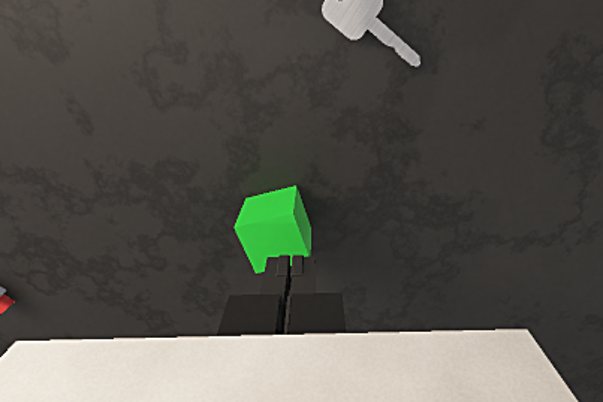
Operator: Along the approach axis only, how far from the fingertips to the key?
Robot: roughly 3.9 cm
Operator: Needed: the hand-frame displacement taking the fingertips to the cube.
Robot: left: 0.9 cm, then up: 1.6 cm, then forward: 1.2 cm
Operator: How far does the spot at pixel <276, 160> sit from the gripper fingertips?
Robot: roughly 6.1 cm
Operator: Is the gripper going to be short of the spot at pixel <249, 199> even after moving 3 cm in the direction it points? Yes or no?
Robot: yes
Operator: Before approaching the key, how far must I move horizontally and vertically to be lined up?
Robot: right: 3.5 cm, then up: 11.4 cm
Operator: Does the spot at pixel <249, 199> lie on the left-hand or right-hand side of the gripper?
Robot: left
